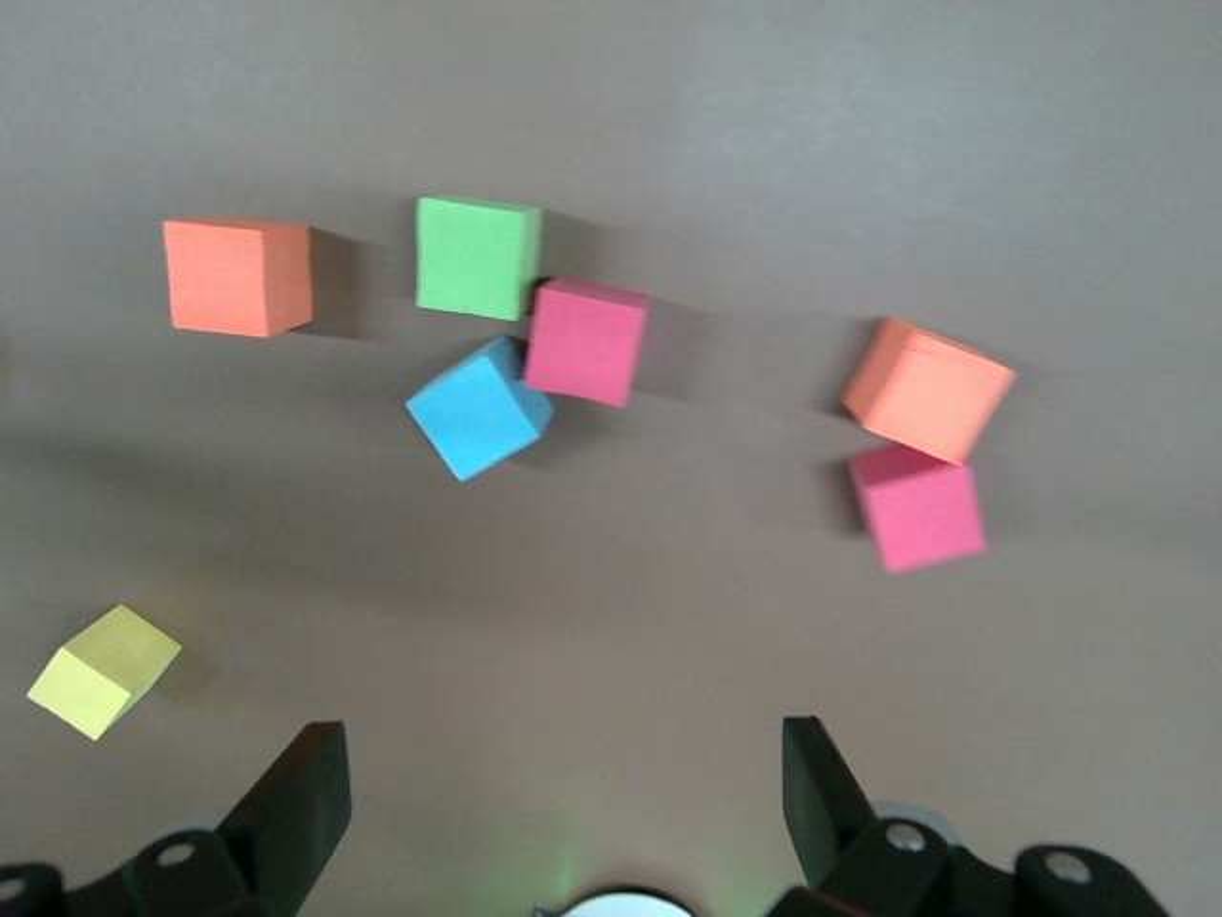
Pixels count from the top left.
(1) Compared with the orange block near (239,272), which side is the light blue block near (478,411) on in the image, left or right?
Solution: Right.
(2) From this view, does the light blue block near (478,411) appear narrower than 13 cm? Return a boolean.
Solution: True
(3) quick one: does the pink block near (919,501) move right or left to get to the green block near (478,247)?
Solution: Left.
